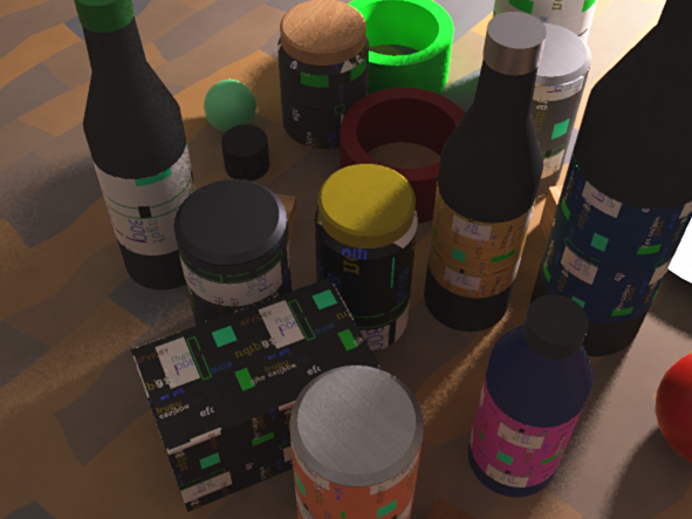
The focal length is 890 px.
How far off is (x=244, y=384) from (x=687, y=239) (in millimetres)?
359

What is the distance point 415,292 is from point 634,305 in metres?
0.151

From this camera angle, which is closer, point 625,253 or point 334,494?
point 334,494

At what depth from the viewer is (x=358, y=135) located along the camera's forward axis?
689 mm

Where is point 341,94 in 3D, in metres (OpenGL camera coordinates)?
(-0.004, 0.125, -0.674)

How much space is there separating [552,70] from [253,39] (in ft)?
1.038

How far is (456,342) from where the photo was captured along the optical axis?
610 millimetres

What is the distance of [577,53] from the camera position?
0.610 meters

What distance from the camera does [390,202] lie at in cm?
51.9

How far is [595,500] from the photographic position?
0.541m

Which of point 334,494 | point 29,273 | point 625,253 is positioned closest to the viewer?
point 334,494

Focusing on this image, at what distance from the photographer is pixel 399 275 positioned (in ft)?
1.784

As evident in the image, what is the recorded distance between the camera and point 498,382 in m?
0.468

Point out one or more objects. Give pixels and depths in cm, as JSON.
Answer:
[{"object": "bottle", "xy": [487, 183], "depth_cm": 50.3}, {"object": "box", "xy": [244, 387], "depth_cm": 49.5}, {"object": "can", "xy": [355, 457], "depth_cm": 42.5}]

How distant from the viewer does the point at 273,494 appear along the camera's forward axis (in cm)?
54.2

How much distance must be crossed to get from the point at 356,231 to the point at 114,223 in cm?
18.4

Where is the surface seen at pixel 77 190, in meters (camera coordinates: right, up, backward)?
(-0.210, 0.054, -0.695)
